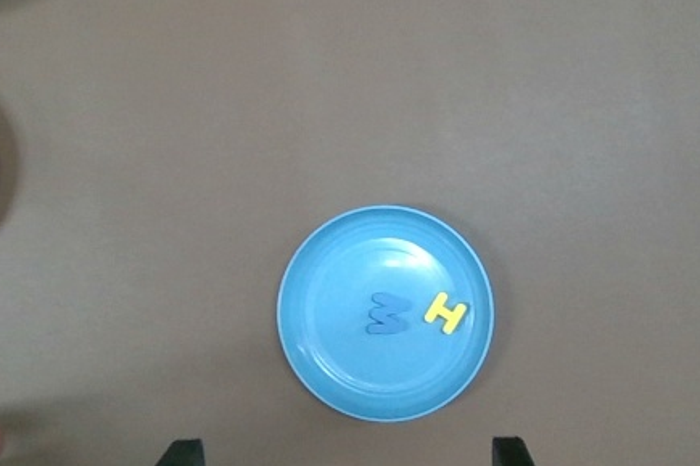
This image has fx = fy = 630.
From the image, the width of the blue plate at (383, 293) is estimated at 198 millimetres.
